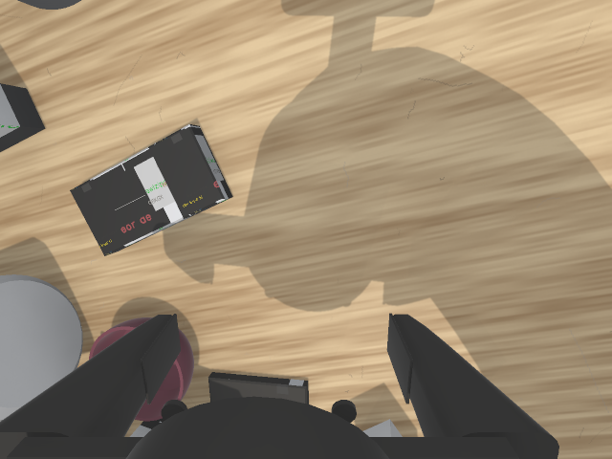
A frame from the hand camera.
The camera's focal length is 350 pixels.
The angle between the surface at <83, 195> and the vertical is 90°.
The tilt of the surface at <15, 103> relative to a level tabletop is 90°.
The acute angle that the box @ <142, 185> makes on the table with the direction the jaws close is 24°.
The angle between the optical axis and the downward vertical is 16°.
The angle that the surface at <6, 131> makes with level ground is 90°.
